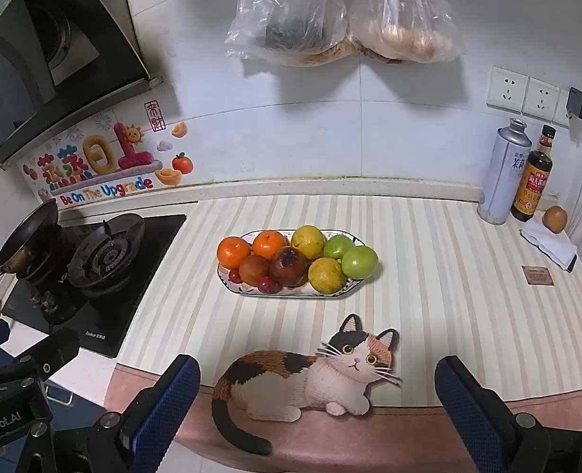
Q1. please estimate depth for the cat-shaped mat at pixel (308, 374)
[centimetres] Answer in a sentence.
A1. Looking through the camera, the cat-shaped mat at pixel (308, 374) is about 39.0 cm away.

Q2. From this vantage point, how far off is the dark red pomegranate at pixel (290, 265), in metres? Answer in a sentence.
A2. Relative to the camera, the dark red pomegranate at pixel (290, 265) sits at a depth of 0.463 m.

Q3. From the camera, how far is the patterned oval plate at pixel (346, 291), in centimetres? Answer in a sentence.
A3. Measured from the camera, the patterned oval plate at pixel (346, 291) is 46.3 cm away.

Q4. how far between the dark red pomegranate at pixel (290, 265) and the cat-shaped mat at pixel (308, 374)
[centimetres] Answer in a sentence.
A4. Between the dark red pomegranate at pixel (290, 265) and the cat-shaped mat at pixel (308, 374), the distance is 17.1 cm.

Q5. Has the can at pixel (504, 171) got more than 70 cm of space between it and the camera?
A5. No

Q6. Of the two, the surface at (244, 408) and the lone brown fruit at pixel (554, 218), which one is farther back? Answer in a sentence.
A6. Given the surface at (244, 408) and the lone brown fruit at pixel (554, 218), the farther one from the lens is the lone brown fruit at pixel (554, 218).

